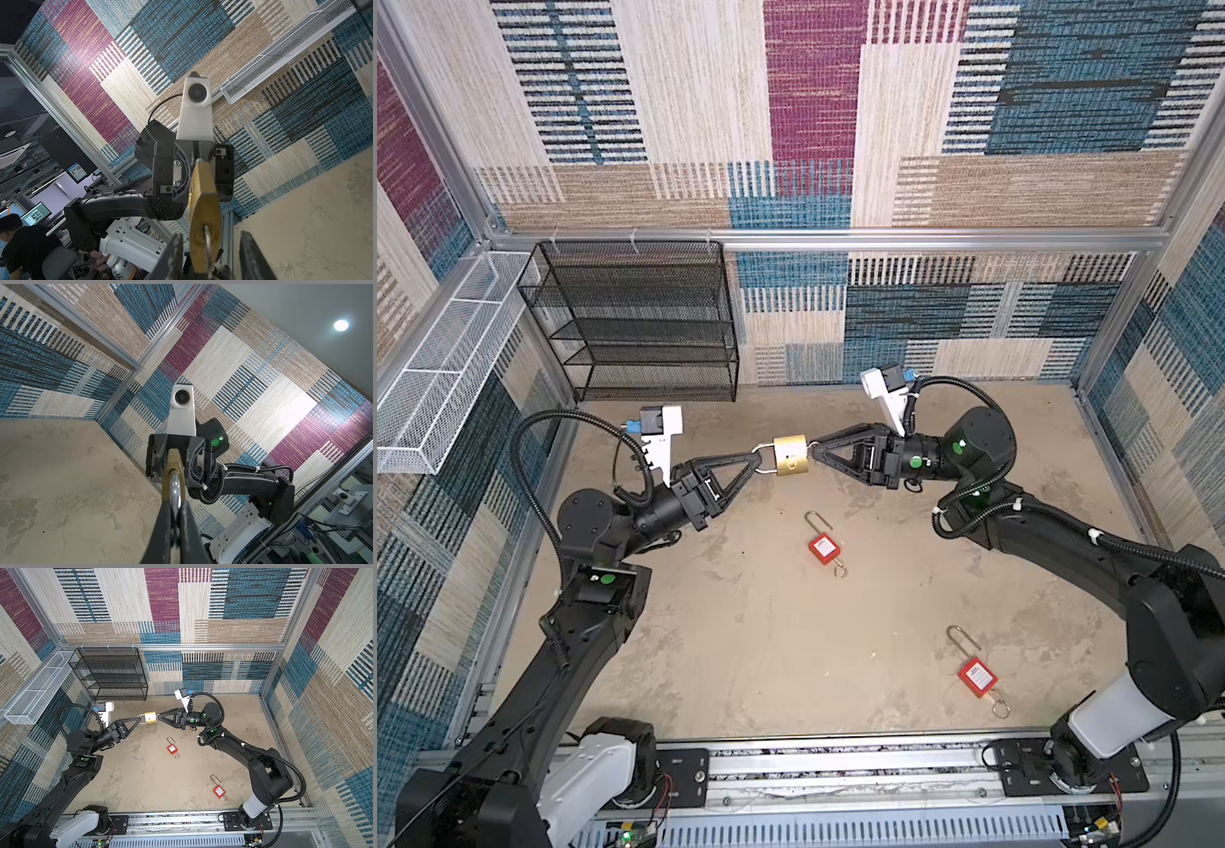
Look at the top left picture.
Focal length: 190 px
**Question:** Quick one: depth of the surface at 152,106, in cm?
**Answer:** 69.5 centimetres

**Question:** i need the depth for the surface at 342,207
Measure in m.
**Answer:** 0.432 metres

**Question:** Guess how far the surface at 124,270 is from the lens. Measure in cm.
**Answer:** 76.2 centimetres

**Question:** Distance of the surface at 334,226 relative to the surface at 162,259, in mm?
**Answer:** 512 millimetres

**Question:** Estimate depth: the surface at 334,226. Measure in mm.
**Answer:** 417 millimetres

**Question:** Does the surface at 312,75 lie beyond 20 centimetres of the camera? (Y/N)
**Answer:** Y

